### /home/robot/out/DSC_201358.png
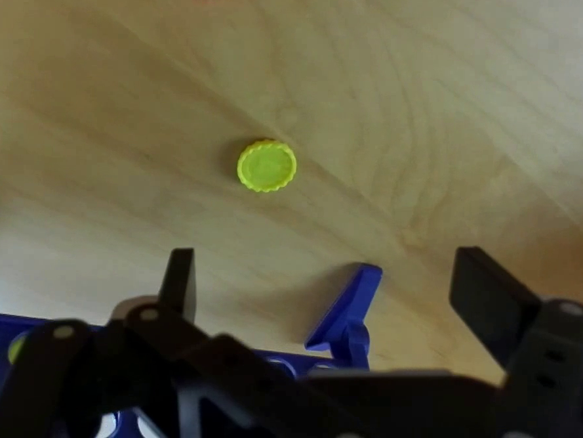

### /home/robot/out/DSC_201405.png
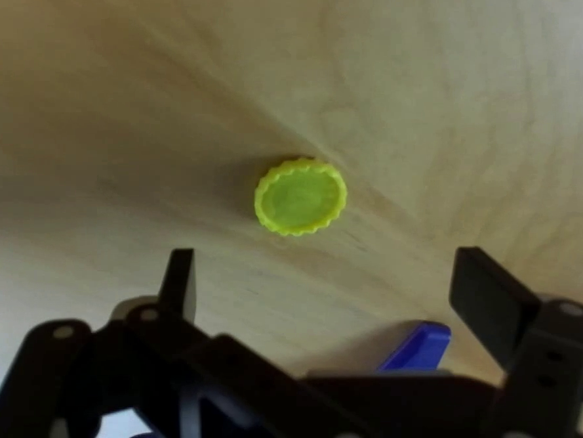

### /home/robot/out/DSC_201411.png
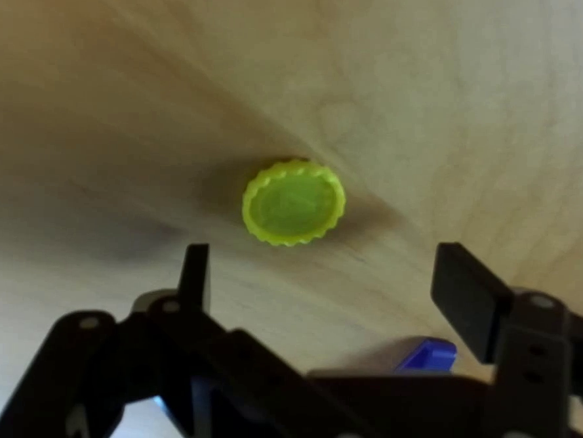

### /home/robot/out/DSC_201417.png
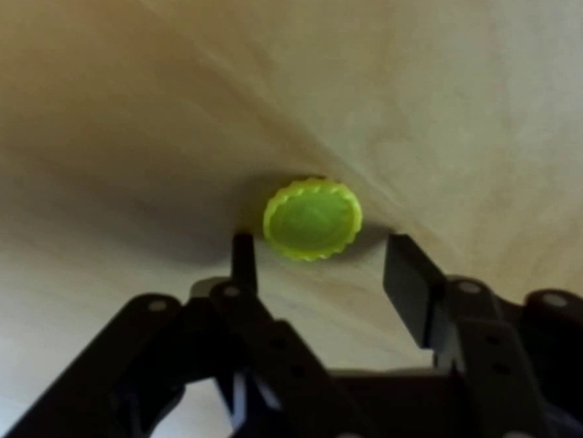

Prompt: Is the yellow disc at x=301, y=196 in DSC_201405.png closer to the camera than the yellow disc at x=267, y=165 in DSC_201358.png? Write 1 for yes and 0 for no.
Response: 1

